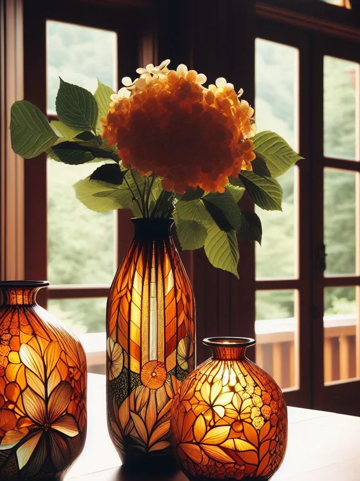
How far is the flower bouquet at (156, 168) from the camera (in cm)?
66.2
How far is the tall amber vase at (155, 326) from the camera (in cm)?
68.3
